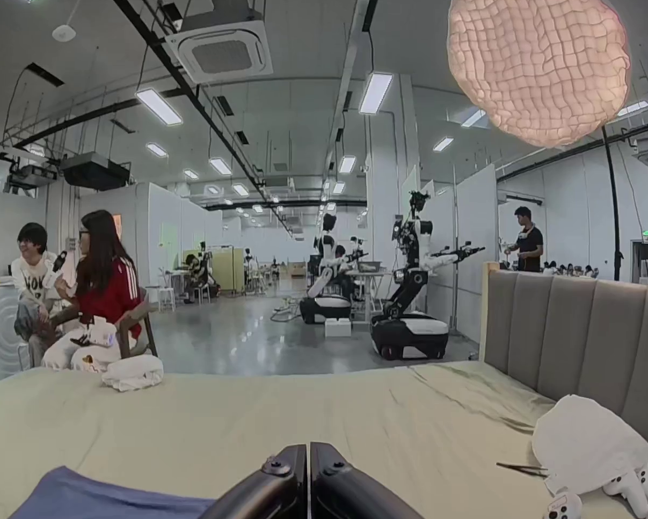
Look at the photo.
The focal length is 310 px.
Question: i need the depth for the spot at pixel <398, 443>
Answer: 0.55 m

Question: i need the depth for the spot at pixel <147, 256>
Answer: 6.17 m

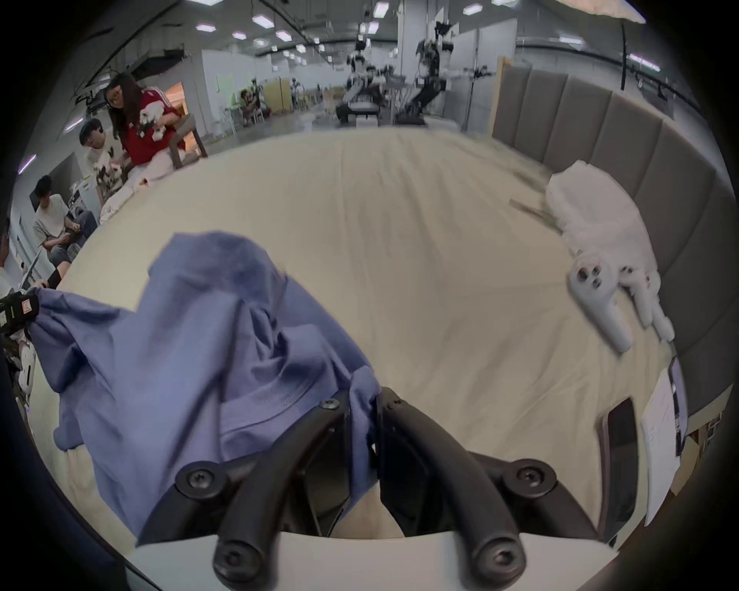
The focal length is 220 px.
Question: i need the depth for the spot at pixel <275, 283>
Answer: 0.17 m

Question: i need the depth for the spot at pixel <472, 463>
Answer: 0.05 m

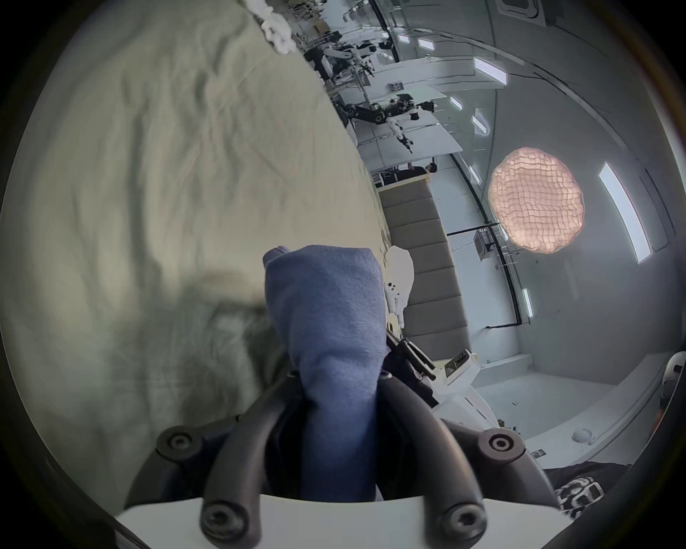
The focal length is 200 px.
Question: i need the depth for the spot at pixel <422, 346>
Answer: 0.95 m

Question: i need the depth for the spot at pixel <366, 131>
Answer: 3.27 m

